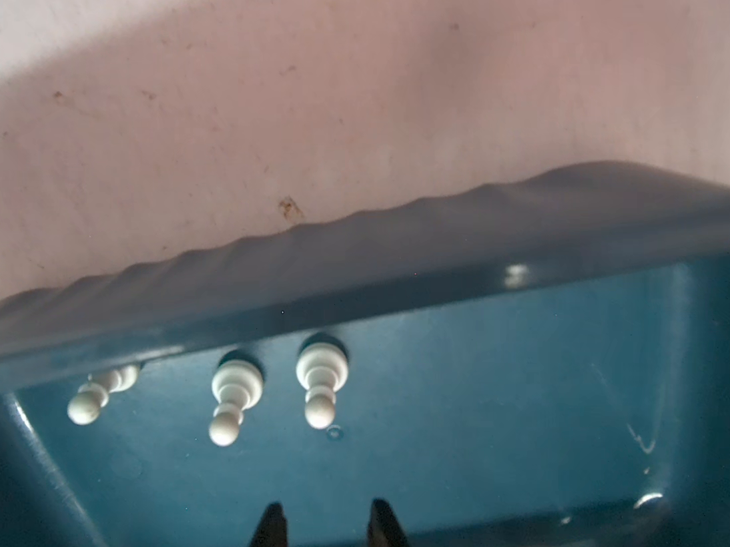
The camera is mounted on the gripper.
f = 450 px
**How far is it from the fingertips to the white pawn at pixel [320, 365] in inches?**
1.8in

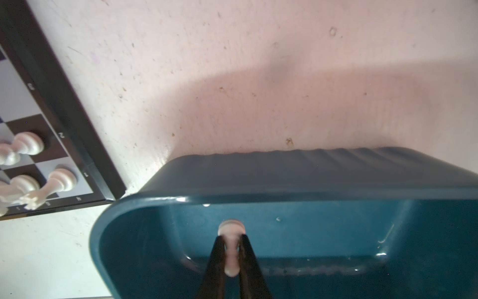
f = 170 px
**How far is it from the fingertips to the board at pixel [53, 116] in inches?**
5.5in

